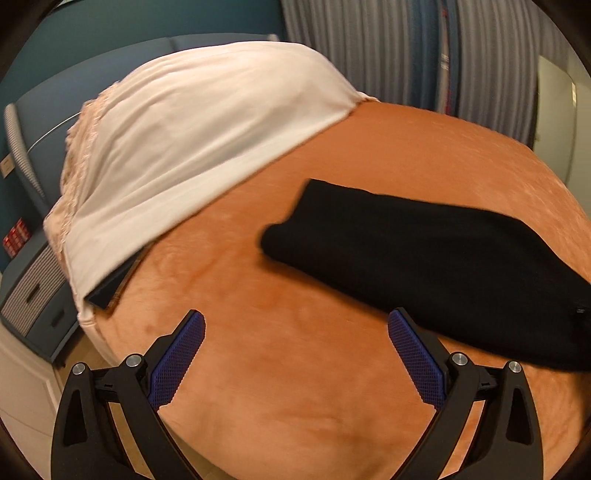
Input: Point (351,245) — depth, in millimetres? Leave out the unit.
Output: 264
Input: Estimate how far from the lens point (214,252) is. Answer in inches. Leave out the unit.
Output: 11.8
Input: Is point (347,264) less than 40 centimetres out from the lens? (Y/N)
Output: Y
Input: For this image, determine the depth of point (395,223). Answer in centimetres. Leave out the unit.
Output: 28.2
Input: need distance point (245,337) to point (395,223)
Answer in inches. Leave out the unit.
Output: 9.0
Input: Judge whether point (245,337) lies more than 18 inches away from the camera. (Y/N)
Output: N
